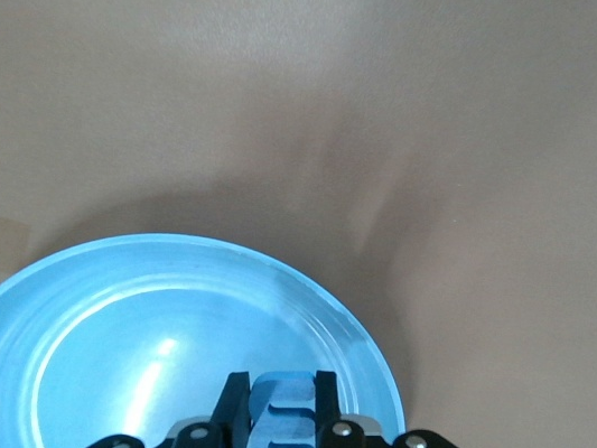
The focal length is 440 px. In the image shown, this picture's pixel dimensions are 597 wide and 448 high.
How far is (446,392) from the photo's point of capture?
0.668 ft

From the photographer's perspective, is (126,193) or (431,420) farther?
(431,420)

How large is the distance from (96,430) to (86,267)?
0.08m

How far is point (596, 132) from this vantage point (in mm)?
183

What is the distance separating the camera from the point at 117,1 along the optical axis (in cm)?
17.0

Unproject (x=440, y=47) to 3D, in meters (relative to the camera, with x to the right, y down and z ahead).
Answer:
(0.058, -0.072, 0.176)

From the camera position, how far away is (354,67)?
0.18m

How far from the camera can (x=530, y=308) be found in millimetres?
197

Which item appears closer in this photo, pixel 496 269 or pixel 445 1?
pixel 445 1

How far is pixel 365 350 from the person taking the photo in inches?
6.96

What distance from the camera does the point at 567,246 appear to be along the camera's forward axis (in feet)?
0.63

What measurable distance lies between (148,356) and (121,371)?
0.01m

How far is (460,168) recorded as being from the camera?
18.5cm

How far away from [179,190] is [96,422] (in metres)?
0.11

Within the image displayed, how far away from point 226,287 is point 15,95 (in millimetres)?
114

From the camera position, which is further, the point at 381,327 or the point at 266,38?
the point at 381,327

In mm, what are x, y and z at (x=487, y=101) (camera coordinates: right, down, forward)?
(79, -51, 180)

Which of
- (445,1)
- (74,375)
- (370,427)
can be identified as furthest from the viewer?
(74,375)

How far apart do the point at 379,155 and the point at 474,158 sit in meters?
0.04

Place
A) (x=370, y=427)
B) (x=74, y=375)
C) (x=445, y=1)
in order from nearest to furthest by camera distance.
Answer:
(x=370, y=427) → (x=445, y=1) → (x=74, y=375)

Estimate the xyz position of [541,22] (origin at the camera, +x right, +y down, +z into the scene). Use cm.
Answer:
(9.9, -8.2, 17.5)

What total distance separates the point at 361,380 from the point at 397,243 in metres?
0.06

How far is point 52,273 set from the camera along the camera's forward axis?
170mm
